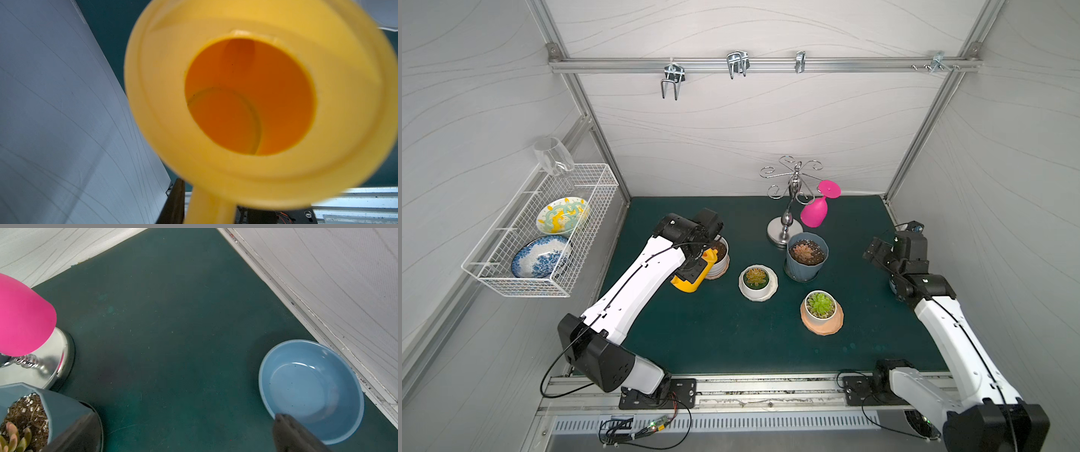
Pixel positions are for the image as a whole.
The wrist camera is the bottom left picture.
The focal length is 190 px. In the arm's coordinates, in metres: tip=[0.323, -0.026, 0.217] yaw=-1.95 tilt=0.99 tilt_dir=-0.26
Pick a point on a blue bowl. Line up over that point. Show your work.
Blue bowl: pixel (312, 388)
Where the gripper would land: (207, 433)
Offset right in the picture ≈ 0.156 m
Offset up in the picture ≈ 0.055 m
Picture right, in the arm's axes = (cos(yaw), sin(yaw)) = (cos(-1.95), sin(-1.95)) = (-0.370, -0.929)
Picture up, in the arm's axes = (-sin(yaw), cos(yaw)) = (0.929, -0.370)
Move = offset right * picture right + offset up * picture up = 0.156 * (-0.370, -0.929) + 0.055 * (0.929, -0.370) = (-0.007, -0.165) m
Goal = tip + move = (0.323, -0.026) + (-0.007, -0.165) = (0.316, -0.191) m
Length of the move = sqrt((-0.007)^2 + (-0.165)^2) = 0.165 m
Already lined up (within 0.02 m)? 0.165 >= 0.02, so no
